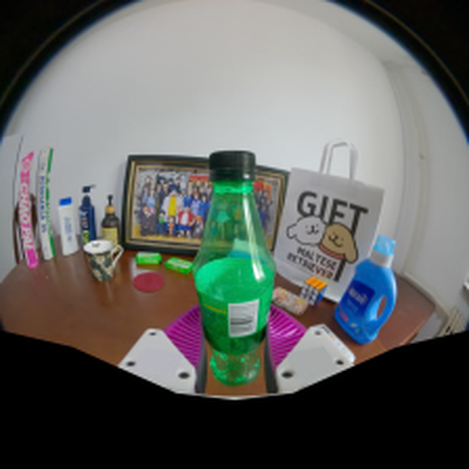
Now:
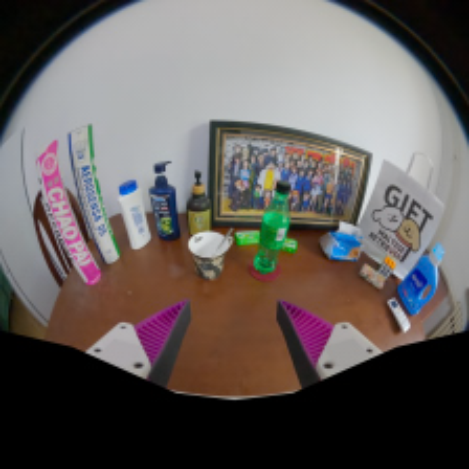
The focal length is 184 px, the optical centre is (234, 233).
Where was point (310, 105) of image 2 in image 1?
[219, 136]
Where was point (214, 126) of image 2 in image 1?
[130, 160]
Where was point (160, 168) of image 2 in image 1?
[86, 189]
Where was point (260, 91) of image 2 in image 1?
[174, 128]
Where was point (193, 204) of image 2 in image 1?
[106, 221]
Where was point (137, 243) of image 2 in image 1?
[65, 250]
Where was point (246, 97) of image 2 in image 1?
[161, 135]
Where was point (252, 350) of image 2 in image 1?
[98, 337]
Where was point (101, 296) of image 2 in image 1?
[32, 275]
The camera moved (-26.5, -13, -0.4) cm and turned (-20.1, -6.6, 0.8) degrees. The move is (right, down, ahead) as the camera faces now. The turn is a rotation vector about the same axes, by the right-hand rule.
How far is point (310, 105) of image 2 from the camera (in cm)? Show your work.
Match in image 1: (219, 136)
Lens distortion: too large to triangulate
Estimated depth: about 47.6 cm
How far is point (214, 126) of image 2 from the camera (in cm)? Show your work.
Match in image 1: (130, 160)
Lens distortion: too large to triangulate
Estimated depth: about 46.7 cm
